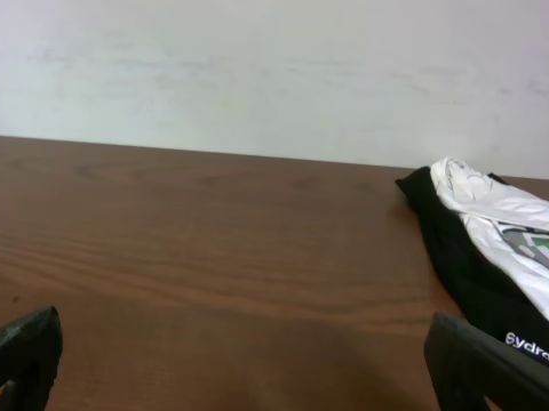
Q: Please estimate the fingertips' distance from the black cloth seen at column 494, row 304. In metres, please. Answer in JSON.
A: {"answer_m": 0.312}
